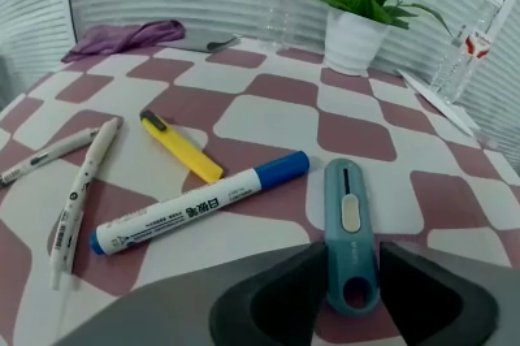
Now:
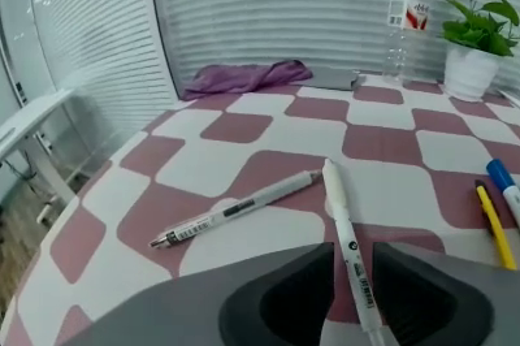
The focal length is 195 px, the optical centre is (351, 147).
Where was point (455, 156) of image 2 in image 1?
[264, 125]
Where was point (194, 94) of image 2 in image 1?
[74, 55]
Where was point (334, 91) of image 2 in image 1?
[190, 53]
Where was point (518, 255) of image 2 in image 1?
hidden
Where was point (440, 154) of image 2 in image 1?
[245, 121]
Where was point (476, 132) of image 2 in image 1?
[324, 103]
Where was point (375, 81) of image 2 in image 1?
[248, 45]
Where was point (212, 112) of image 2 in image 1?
[76, 74]
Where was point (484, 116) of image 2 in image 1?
[354, 90]
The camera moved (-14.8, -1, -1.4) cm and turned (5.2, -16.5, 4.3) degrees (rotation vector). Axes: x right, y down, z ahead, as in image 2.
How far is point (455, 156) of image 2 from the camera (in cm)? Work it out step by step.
Match in image 1: (264, 125)
Lens distortion: too large to triangulate
Depth ≈ 20.7 cm
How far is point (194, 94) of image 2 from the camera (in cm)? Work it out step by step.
Match in image 1: (74, 55)
Lens distortion: too large to triangulate
Depth ≈ 29.3 cm
